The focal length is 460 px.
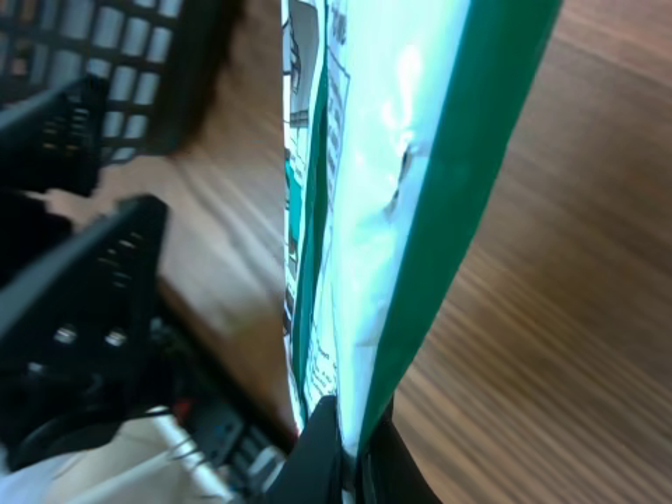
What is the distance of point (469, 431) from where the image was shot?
298 millimetres

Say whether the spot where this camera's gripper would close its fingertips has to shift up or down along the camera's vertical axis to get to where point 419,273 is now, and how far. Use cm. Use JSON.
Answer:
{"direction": "up", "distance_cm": 3.1}

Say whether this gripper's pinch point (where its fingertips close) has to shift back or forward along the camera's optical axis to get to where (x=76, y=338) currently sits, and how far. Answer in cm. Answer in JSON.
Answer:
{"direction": "forward", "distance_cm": 8.7}

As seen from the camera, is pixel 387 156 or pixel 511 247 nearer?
pixel 387 156

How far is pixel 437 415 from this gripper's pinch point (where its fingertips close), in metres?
0.238

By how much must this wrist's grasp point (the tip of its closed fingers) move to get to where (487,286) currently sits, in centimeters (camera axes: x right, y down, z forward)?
(9.3, -1.3, 19.0)

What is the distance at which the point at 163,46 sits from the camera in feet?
1.196

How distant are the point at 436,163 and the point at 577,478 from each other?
0.922 feet

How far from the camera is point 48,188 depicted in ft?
0.823

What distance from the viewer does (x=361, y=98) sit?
69mm

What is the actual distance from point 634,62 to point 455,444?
25.4 centimetres

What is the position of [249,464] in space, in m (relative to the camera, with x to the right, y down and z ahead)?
(-0.071, 0.175, 0.376)

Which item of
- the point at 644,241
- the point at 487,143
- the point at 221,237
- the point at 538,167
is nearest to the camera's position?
the point at 487,143

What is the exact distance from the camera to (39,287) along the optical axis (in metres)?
0.166

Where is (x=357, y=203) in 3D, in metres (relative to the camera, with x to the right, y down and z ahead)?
(0.004, -0.008, 0.073)

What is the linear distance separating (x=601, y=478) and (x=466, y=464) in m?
0.080

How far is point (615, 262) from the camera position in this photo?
0.805ft

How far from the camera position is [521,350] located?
27.6 centimetres

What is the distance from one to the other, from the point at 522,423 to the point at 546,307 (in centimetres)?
7.6

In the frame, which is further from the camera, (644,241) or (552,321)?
(552,321)

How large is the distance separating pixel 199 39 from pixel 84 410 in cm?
29.9

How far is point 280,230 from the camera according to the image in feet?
1.231

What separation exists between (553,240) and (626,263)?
0.129ft

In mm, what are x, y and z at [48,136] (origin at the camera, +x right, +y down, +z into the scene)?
(-147, -59, 236)

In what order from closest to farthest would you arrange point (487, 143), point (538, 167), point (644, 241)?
point (487, 143) < point (644, 241) < point (538, 167)

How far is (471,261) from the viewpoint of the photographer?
29.0 centimetres
